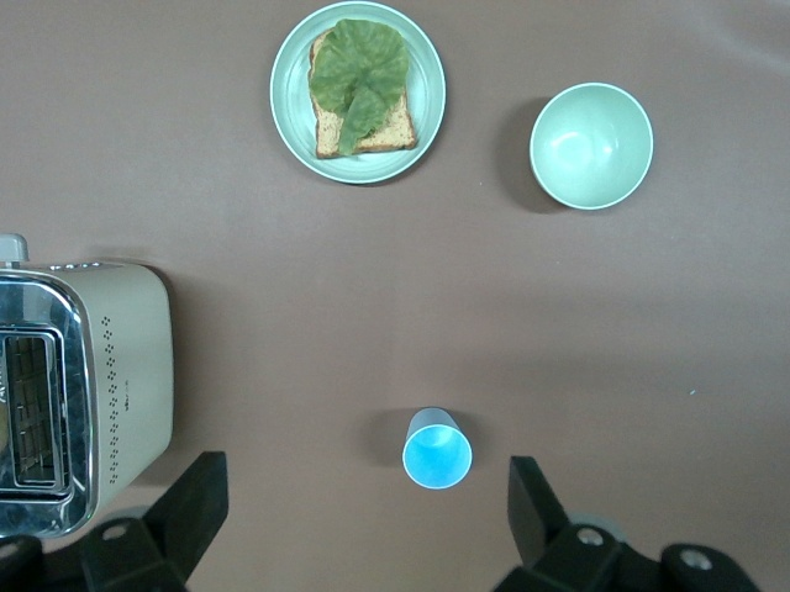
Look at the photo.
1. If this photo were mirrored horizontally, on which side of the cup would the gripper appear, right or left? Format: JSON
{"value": "right"}
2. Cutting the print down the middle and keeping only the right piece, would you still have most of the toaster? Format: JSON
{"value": "no"}
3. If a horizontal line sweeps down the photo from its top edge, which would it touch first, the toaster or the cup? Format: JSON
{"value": "the toaster"}
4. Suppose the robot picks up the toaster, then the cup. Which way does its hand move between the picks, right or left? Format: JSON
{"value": "right"}
